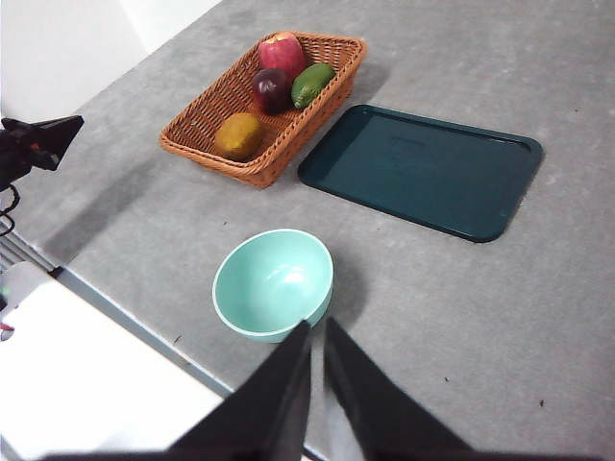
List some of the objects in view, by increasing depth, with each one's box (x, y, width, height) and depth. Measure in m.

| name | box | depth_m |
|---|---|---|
| mint green bowl | [212, 229, 121, 114] | 0.456 |
| dark green tray | [299, 105, 244, 137] | 0.500 |
| yellow mango | [214, 112, 50, 49] | 0.569 |
| green avocado | [291, 63, 44, 46] | 0.601 |
| brown wicker basket | [160, 32, 207, 155] | 0.625 |
| red apple | [258, 32, 48, 50] | 0.646 |

